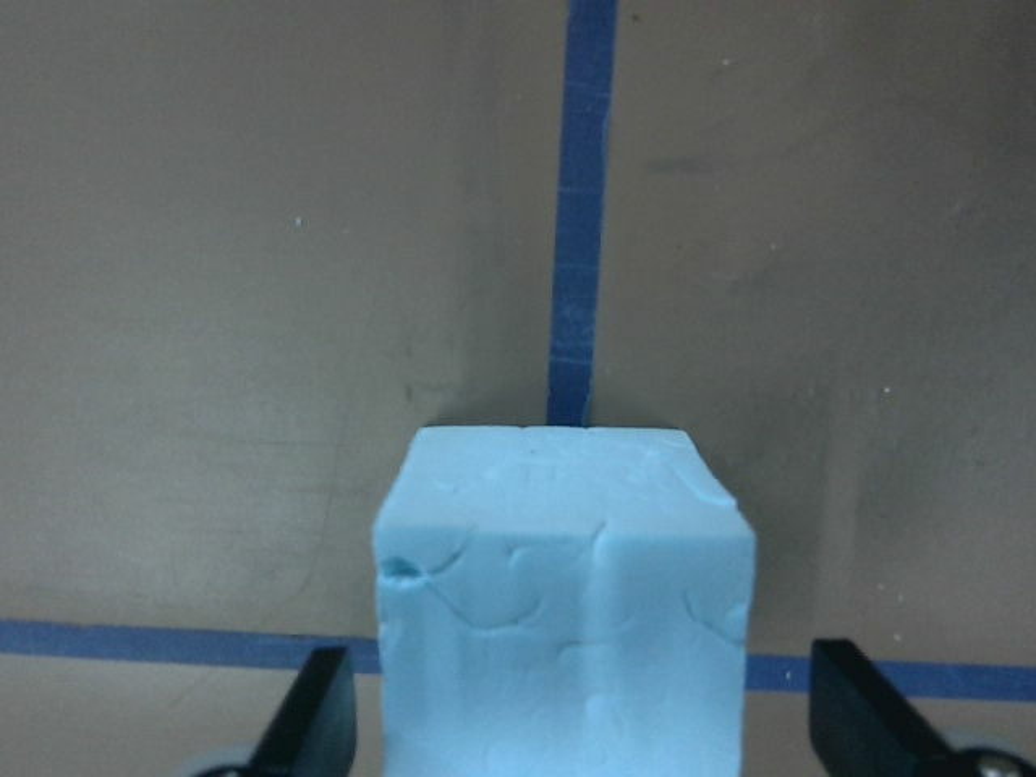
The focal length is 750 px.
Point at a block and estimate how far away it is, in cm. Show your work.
Position in the image: (567, 570)
Endpoints: (377, 602), (748, 602)
Apparent span = 748 − 377 = 371 px
Physical span ≈ 5.8 cm
Distance = focal length × physical span / apparent span = 750 × 5.8 / 371 = 11.7 cm
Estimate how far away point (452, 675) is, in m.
0.121
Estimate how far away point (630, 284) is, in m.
0.165
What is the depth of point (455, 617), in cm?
11.9
